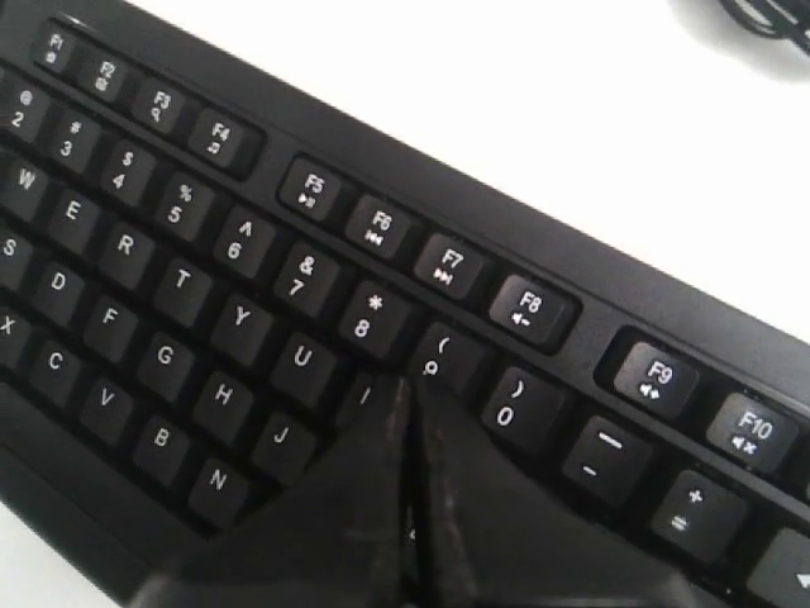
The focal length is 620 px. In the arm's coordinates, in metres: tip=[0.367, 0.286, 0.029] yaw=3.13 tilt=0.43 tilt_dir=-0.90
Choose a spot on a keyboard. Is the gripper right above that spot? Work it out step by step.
Keyboard: at (229, 253)
Where the gripper would land: (433, 428)
Error right in the picture ≈ -0.053 m
Error up in the picture ≈ 0.038 m
Picture right, in the arm's axes = (cos(yaw), sin(yaw)) = (cos(3.13), sin(3.13)) = (-1.000, 0.012)
Picture up, in the arm's axes = (-sin(yaw), cos(yaw)) = (-0.012, -1.000)
Move = error right × picture right + error up × picture up = -0.053 × (-1.000, 0.012) + 0.038 × (-0.012, -1.000) = (0.053, -0.039) m
Goal = tip + move = (0.367, 0.286) + (0.053, -0.039) = (0.420, 0.247) m
Distance to move = √(0.053² + (-0.039)²) = 0.066 m
Lined up (within 0.02 m)? 0.066 ≥ 0.02, so no
